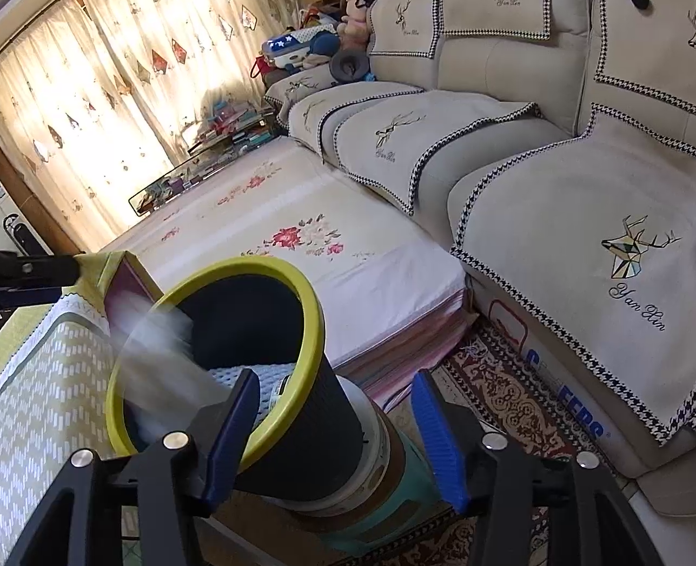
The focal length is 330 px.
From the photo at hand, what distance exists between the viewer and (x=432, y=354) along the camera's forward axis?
88.8 centimetres

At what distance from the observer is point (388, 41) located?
1.461m

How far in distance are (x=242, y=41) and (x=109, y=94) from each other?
115.5cm

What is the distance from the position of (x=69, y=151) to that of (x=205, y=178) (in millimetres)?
1316

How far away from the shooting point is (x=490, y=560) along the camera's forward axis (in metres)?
0.041

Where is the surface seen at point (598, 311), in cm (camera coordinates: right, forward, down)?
(39.4, 41.2, 4.1)

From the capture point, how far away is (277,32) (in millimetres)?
2086

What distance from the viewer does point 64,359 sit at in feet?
0.811

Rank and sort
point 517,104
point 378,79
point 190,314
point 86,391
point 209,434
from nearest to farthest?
point 209,434 → point 86,391 → point 190,314 → point 517,104 → point 378,79

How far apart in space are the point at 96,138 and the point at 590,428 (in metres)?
3.294

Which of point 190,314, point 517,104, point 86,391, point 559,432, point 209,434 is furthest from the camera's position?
point 517,104

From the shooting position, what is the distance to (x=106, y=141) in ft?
6.575

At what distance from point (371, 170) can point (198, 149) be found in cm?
187.6

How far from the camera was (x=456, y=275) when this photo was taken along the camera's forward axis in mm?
845

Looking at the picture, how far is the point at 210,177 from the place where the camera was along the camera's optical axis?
2.168m

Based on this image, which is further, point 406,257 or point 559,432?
point 406,257

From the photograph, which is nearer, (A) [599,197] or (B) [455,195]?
(A) [599,197]

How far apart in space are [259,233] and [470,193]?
905 millimetres

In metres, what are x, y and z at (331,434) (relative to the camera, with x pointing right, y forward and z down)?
(-0.015, 0.294, 0.144)

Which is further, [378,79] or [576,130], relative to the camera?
[378,79]

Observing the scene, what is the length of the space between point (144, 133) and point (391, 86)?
203.2 cm

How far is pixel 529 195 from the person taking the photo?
0.566 metres

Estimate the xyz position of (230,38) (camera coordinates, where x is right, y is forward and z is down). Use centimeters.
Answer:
(-89.6, 198.1, -194.6)
